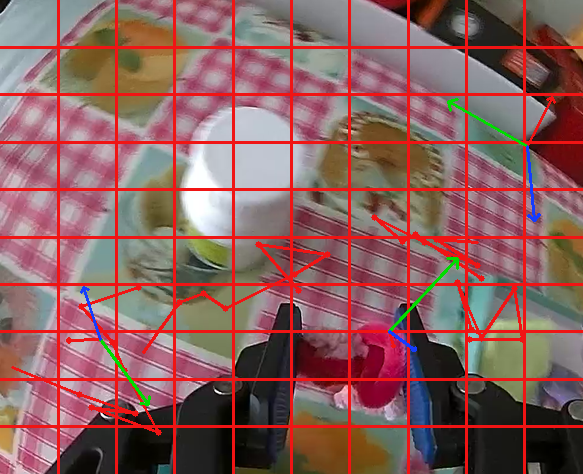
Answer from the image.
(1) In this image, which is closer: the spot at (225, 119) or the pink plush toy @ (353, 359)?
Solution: The pink plush toy @ (353, 359)
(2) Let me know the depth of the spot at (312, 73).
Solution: 12.2 inches
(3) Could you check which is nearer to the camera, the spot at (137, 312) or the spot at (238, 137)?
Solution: The spot at (238, 137)
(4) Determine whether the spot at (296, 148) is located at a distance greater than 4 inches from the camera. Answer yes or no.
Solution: Yes
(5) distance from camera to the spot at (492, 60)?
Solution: 13.3 inches
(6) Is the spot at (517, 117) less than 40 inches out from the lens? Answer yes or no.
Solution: Yes
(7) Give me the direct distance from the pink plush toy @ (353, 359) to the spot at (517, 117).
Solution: 15.9 inches
